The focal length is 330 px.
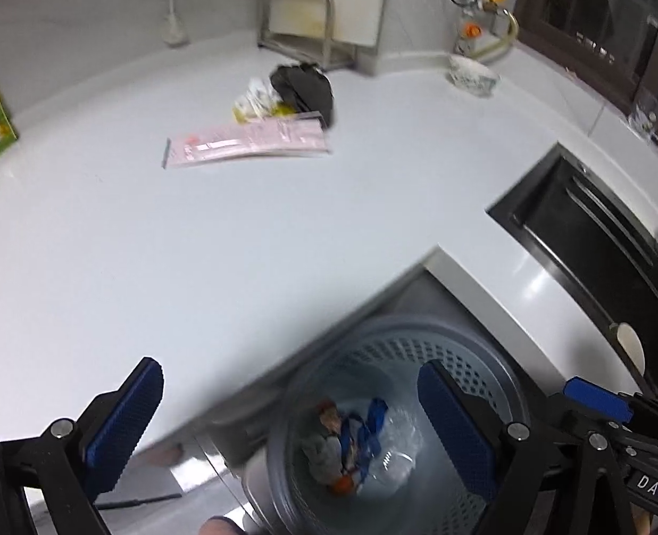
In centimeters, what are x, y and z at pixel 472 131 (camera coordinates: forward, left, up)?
(46.6, -24.0, 22.0)

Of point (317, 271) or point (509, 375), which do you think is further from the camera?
point (509, 375)

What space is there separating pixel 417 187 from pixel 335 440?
363 millimetres

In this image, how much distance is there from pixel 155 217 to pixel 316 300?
6.67 inches

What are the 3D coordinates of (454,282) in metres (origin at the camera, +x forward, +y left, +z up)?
(0.304, -0.124, -0.015)

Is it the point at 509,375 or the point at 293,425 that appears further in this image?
the point at 509,375

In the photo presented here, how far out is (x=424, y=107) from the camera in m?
0.487

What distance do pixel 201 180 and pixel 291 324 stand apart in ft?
0.602

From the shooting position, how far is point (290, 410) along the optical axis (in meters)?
0.257

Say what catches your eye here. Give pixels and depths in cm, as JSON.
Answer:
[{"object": "crumpled yellow-white wrapper", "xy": [256, 100], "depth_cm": 36.8}, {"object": "blue wrapper", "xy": [363, 427], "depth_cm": 47.2}, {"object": "black crumpled bag", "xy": [305, 87], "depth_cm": 36.1}, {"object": "patterned bowl", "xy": [472, 73], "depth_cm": 52.8}, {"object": "pink flat packet", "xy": [245, 145], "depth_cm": 33.8}, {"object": "metal rack", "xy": [328, 22], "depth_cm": 43.9}]

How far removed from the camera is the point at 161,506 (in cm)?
65.4

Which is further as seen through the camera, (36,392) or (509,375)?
(509,375)

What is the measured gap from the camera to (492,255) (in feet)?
0.993

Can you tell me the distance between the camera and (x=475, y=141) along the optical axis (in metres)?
0.445

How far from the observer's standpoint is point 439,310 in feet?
1.188

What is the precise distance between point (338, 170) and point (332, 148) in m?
0.042

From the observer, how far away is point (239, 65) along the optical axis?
0.513m

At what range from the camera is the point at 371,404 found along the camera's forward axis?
506 millimetres
